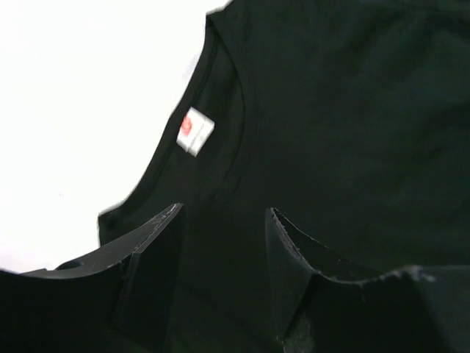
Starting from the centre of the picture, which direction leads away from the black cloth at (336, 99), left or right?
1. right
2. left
2. left
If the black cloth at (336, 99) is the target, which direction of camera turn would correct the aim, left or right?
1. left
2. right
2. right
